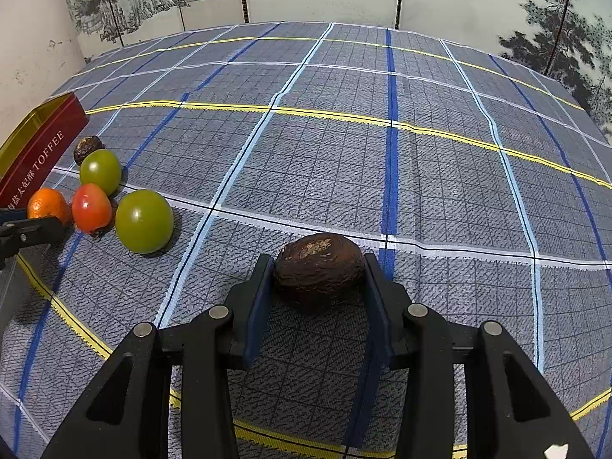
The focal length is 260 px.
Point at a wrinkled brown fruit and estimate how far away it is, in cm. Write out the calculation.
Position in the image: (318, 267)
Opposite edges: (274, 271), (364, 271)
Span in pixels = 364 - 274 = 90 px
Physical span: about 3.7 cm
Depth = focal length * physical span / span in pixels = 260 * 3.7 / 90 = 10.7 cm
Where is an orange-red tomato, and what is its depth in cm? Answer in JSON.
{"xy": [91, 208], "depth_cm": 12.5}
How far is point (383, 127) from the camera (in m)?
0.201
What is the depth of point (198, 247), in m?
0.137
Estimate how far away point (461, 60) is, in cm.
32.6
